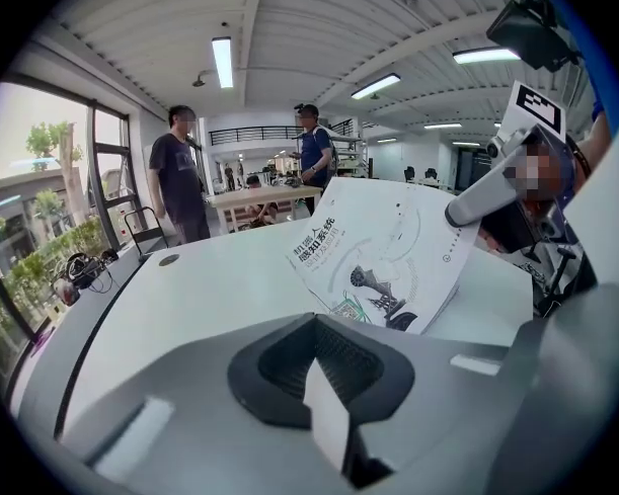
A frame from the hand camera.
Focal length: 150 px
From the camera's viewpoint, the closer of the surface at column 292, row 292 and the surface at column 349, row 161 is the surface at column 292, row 292.
The estimated distance from the surface at column 229, row 221 to the surface at column 392, row 109 is 5.31 metres.
The camera sees the surface at column 334, row 105 at a depth of 3.24 metres.
The surface at column 288, row 102 has a depth from the camera of 3.01 metres.
The depth of the surface at column 392, row 109 is 3.02 metres.
Looking at the surface at column 320, row 145 and the surface at column 229, row 221, the camera sits closer to the surface at column 320, row 145.
The real-world distance between the surface at column 334, row 105 and the surface at column 292, row 292 is approximately 5.07 metres.
